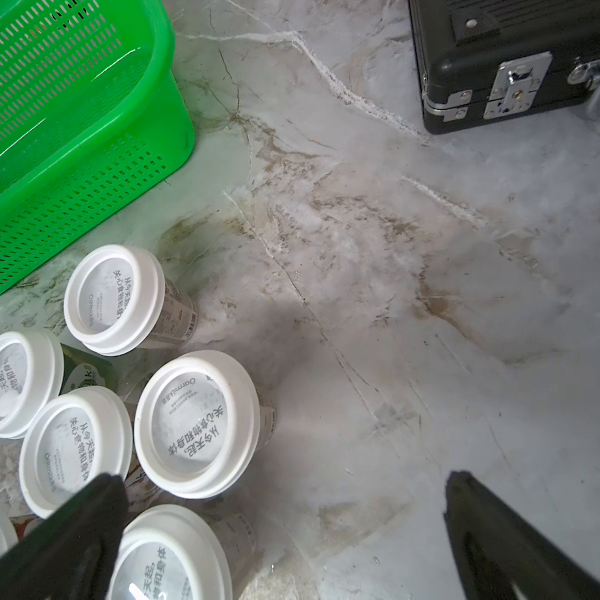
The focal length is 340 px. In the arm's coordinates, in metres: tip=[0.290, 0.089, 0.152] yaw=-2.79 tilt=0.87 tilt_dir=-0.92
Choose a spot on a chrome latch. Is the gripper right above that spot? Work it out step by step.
Chrome latch: pixel (520, 76)
Going straight down, the gripper lands at: (357, 457)
Offset right in the picture: about 0.121 m
Offset up in the picture: about 0.205 m
Picture right, in the arm's axes = (cos(yaw), sin(yaw)) = (cos(-2.79), sin(-2.79)) = (-0.939, -0.344)
Picture up, in the arm's axes = (-sin(yaw), cos(yaw)) = (0.344, -0.939)
Move = offset right * picture right + offset up * picture up = 0.121 * (-0.939, -0.344) + 0.205 * (0.344, -0.939) = (-0.043, -0.234) m
Goal = tip + move = (0.290, 0.089) + (-0.043, -0.234) = (0.247, -0.145) m
Distance to move = sqrt((-0.043)^2 + (-0.234)^2) = 0.238 m
Lined up (within 0.02 m)? 0.238 >= 0.02, so no
